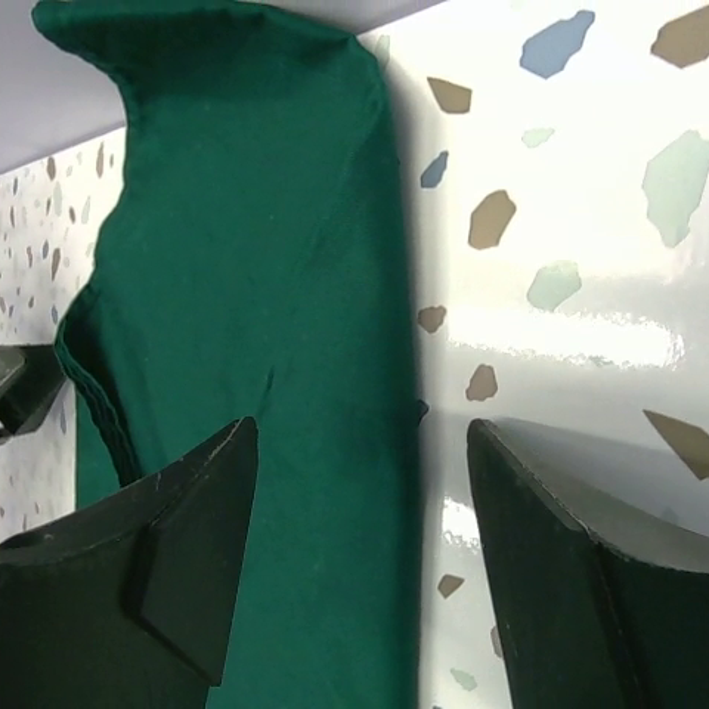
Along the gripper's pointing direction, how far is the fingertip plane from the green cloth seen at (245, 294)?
Close to 3.1 in.

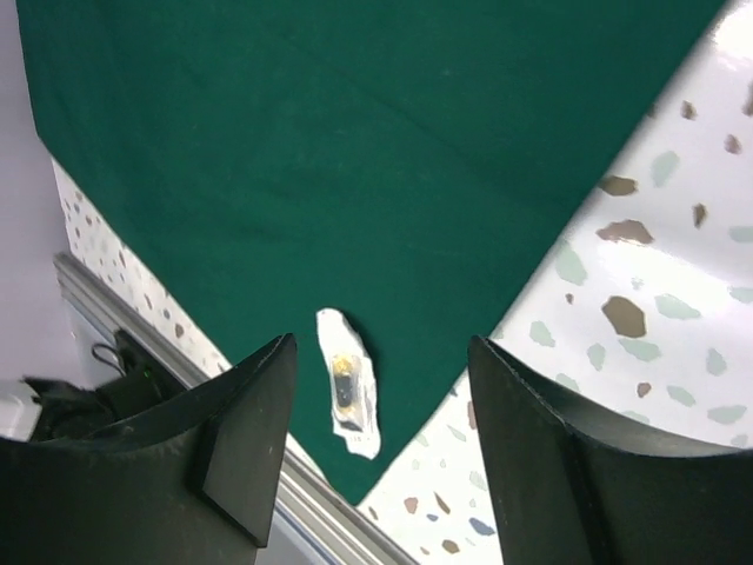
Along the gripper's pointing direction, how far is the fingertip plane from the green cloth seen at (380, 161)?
Close to 5.4 in.

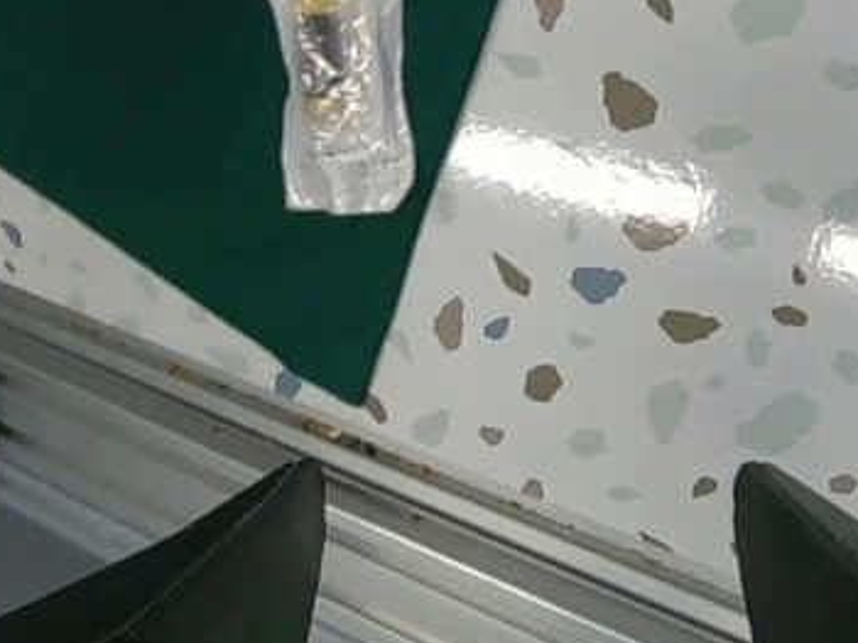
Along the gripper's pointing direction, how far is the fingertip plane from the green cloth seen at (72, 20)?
Close to 10.3 in.

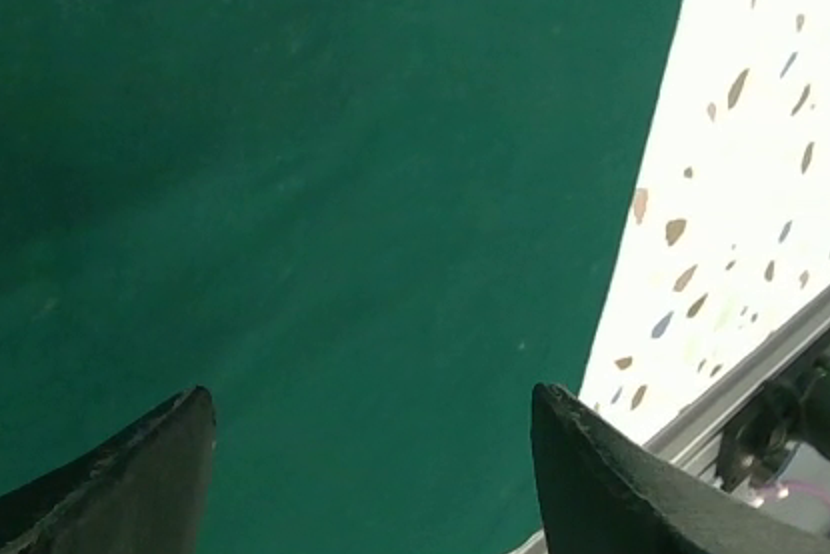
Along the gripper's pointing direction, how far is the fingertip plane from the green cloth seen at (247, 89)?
Close to 2.9 in.

